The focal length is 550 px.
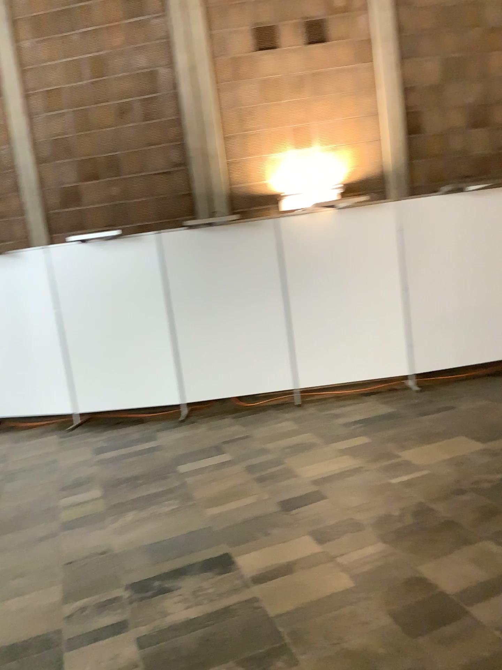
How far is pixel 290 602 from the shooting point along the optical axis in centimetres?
261

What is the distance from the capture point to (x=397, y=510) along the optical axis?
330 cm

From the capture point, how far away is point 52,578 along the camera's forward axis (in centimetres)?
310

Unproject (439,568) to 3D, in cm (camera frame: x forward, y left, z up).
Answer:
(270, -93, -118)

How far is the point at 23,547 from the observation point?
3.50 m

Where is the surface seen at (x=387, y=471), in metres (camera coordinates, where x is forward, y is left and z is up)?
(3.87, -0.96, -1.01)

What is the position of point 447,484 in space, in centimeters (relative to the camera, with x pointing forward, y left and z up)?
(356, -127, -101)

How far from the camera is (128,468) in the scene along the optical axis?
4617mm

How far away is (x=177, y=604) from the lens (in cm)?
270

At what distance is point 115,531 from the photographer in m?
3.54

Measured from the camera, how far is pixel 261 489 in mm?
3873

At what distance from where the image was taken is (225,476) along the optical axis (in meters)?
4.20

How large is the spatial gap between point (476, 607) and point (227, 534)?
144cm

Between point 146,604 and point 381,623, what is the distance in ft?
3.74
